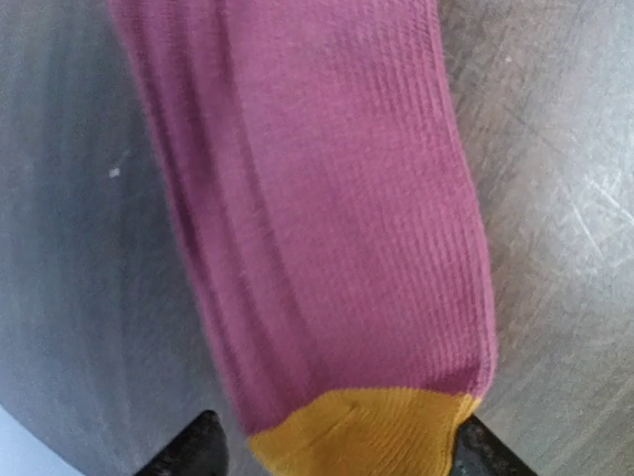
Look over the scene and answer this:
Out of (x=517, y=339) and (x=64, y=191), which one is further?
(x=64, y=191)

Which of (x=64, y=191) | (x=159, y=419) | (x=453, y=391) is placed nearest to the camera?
(x=453, y=391)

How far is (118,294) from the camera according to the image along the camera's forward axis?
0.386ft

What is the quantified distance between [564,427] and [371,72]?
0.12 meters

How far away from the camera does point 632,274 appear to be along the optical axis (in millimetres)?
72

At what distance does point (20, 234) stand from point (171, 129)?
101 millimetres

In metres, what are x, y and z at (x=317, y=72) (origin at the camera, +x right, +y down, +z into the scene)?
(0.000, -0.033, 0.070)

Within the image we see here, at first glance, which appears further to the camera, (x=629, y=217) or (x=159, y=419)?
(x=159, y=419)

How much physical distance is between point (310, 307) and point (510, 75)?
2.72 inches

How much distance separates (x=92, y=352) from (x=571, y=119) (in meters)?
0.19

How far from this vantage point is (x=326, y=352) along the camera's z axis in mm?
92

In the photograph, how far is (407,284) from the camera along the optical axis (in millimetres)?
81

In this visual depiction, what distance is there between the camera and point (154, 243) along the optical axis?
0.343ft

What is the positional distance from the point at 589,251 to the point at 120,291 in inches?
5.58

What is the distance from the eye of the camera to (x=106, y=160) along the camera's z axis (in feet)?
0.32

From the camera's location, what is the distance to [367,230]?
0.08m

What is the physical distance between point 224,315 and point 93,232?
56mm

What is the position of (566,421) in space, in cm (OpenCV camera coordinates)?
(8.0, 6.0, 9.2)

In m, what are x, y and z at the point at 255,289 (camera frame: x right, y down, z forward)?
(-0.015, 0.013, 0.091)

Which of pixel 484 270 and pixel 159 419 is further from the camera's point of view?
pixel 159 419

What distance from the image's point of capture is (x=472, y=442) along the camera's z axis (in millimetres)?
74

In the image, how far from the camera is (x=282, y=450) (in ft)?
0.31

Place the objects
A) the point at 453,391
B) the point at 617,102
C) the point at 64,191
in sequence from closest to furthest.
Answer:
the point at 617,102, the point at 453,391, the point at 64,191
